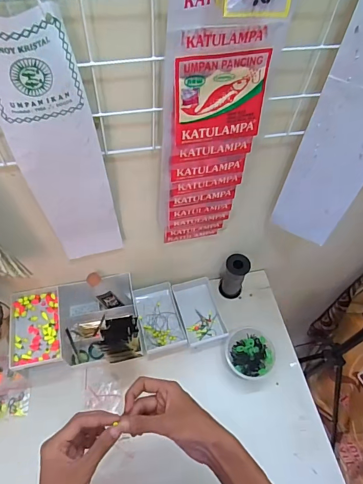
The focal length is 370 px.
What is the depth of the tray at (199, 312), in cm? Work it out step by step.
Opposite edges: (189, 281), (209, 342)
Real size ≈ 14.0 cm
Size in pixels = √((209 − 189)² + (342 − 281)²) = 64 px
Distance = focal length × real size / size in pixels = 370 × 14.0 / 64 = 80.9 cm
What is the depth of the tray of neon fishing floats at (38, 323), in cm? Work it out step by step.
Opposite edges: (32, 291), (35, 365)
Real size ≈ 13.7 cm
Size in pixels = √((35 − 32)² + (365 − 291)²) = 74 px
Distance = focal length × real size / size in pixels = 370 × 13.7 / 74 = 68.5 cm
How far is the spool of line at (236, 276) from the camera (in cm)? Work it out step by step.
Opposite edges: (241, 254), (227, 298)
Real size ≈ 10.0 cm
Size in pixels = √((241 − 227)² + (298 − 254)²) = 46 px
Distance = focal length × real size / size in pixels = 370 × 10.0 / 46 = 80.4 cm
